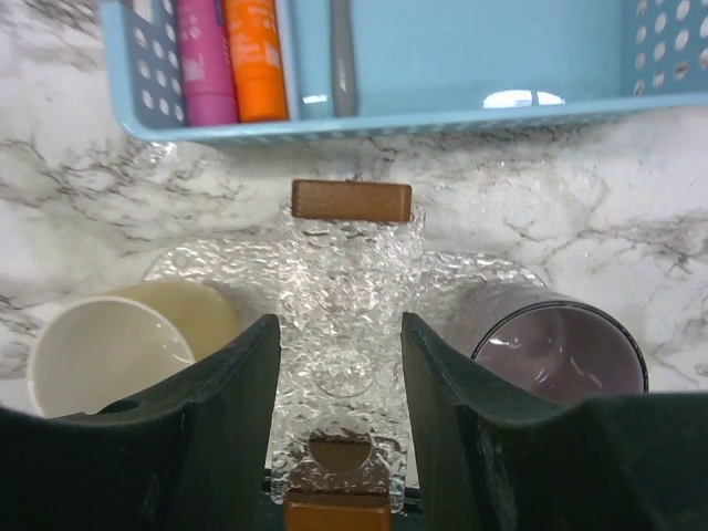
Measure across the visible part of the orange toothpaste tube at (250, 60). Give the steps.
Physical span: about 2.8 cm
Edges: (232, 63), (280, 57)
Span in the image = sqrt((280 - 232)^2 + (63 - 57)^2) = 48 px
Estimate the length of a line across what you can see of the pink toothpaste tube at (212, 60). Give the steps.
Physical span: about 2.6 cm
Edges: (181, 64), (229, 59)
Span in the image = sqrt((229 - 181)^2 + (64 - 59)^2) = 48 px
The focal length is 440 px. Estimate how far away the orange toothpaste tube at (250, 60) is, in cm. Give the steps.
Distance from the camera = focal length * physical span / span in the image = 440 * 2.8 / 48 = 25.7 cm
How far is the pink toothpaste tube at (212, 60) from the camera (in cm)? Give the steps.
Distance from the camera = focal length * physical span / span in the image = 440 * 2.6 / 48 = 23.8 cm
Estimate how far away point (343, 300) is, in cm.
23.1
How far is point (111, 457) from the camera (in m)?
0.049
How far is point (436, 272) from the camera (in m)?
0.293
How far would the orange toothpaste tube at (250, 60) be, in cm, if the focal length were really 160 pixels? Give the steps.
Distance from the camera = focal length * physical span / span in the image = 160 * 2.8 / 48 = 9.3 cm
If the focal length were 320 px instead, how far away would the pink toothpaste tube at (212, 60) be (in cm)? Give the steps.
Distance from the camera = focal length * physical span / span in the image = 320 * 2.6 / 48 = 17.3 cm
